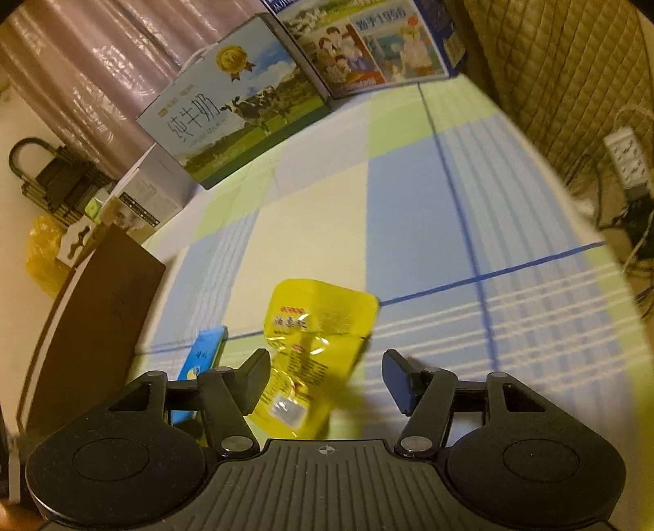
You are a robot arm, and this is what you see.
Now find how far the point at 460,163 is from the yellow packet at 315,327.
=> 180 mm.
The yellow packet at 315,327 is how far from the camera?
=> 189 mm.
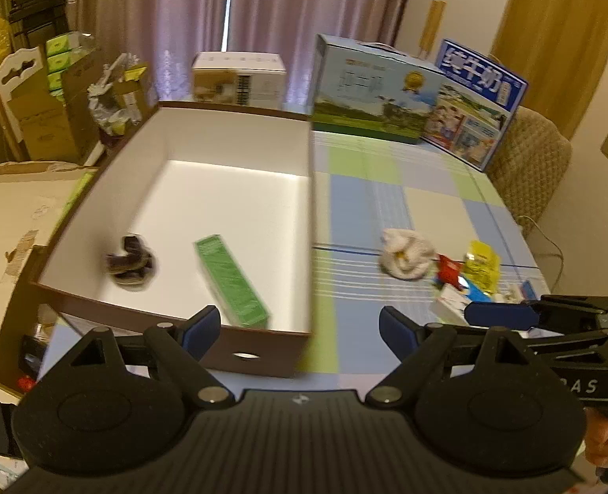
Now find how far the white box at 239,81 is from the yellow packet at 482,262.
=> 539 mm.
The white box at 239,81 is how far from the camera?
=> 489 mm.
